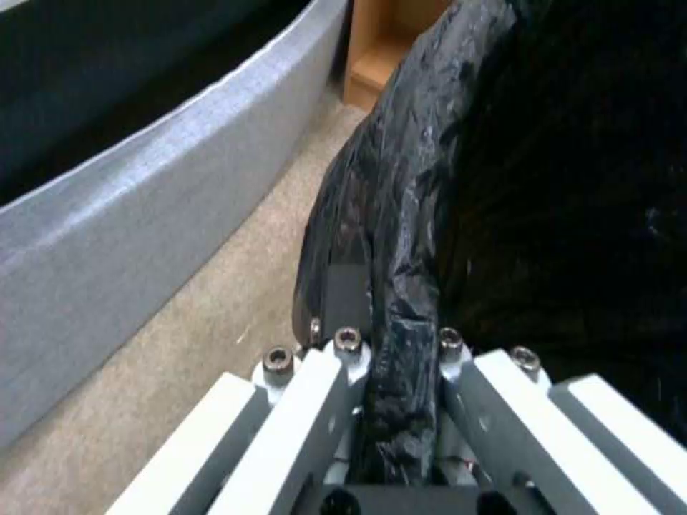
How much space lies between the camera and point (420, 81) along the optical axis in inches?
4.43

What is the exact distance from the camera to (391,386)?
9.0 centimetres

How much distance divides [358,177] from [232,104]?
1.215 feet

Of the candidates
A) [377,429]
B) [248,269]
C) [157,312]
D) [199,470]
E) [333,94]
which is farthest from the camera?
[333,94]

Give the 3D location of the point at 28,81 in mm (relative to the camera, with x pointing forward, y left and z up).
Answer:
(270, 246, 103)

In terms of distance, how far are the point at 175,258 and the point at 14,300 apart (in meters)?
0.17

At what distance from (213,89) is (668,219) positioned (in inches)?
17.56

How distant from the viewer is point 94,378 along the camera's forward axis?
42.0 centimetres

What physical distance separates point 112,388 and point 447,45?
1.537 feet

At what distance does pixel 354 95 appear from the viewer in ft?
2.68

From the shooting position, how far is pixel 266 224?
1.946 feet

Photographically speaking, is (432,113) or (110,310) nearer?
(432,113)

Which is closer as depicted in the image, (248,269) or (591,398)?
(591,398)

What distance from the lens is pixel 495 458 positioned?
3.13 inches

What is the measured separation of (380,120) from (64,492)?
1.445 ft

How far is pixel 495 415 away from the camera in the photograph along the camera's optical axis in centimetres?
7.9

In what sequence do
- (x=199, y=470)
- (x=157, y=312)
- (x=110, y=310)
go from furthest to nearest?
(x=157, y=312)
(x=110, y=310)
(x=199, y=470)

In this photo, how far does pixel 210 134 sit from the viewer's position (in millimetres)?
416

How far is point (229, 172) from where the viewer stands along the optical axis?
47.9 centimetres

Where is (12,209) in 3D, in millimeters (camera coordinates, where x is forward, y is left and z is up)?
(297, 284, 31)

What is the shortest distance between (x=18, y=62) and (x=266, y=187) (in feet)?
1.18

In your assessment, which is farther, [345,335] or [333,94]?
[333,94]

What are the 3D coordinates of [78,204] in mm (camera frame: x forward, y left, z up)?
(322, 247, 37)
